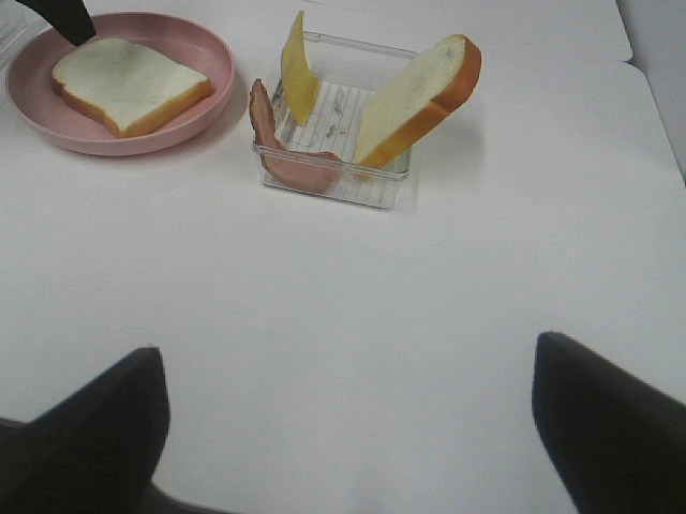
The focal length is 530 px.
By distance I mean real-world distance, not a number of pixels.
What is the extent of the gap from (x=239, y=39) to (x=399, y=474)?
0.496 m

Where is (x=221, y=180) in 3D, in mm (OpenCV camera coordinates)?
(-108, -51, 477)

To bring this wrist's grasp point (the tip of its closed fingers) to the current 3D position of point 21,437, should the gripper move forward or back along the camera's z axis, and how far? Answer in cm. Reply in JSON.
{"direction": "back", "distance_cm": 3.9}

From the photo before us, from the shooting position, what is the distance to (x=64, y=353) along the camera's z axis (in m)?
0.362

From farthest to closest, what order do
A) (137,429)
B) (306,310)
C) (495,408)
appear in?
(306,310) > (495,408) > (137,429)

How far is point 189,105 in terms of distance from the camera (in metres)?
0.522

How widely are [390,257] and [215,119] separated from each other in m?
0.230

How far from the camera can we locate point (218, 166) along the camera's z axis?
48.7 centimetres

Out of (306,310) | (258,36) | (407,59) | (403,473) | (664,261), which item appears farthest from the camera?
(258,36)

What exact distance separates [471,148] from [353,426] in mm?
309

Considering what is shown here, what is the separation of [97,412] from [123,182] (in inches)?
16.08

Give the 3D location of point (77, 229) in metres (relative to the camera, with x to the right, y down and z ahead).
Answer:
(-0.210, -0.006, 0.427)

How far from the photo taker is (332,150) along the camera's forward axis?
516 millimetres

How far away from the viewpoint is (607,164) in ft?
1.772

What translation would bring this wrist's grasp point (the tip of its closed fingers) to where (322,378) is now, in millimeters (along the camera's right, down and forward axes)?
(-14, 65, 246)

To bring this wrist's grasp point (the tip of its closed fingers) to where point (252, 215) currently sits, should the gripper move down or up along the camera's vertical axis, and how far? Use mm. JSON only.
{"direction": "up", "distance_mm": 50}

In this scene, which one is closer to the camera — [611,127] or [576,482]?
[576,482]

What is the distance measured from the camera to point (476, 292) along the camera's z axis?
42.5 cm

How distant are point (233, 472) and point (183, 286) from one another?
0.142m

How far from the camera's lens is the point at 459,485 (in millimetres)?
331

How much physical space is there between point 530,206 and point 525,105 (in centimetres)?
15.6

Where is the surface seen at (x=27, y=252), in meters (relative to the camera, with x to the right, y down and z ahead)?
(-0.239, 0.011, 0.409)

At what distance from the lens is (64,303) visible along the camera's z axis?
1.263 feet

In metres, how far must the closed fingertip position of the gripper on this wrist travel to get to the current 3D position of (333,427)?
0.244

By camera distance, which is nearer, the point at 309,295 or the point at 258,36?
the point at 309,295

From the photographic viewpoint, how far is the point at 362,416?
0.353 metres

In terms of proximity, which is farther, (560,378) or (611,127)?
(611,127)
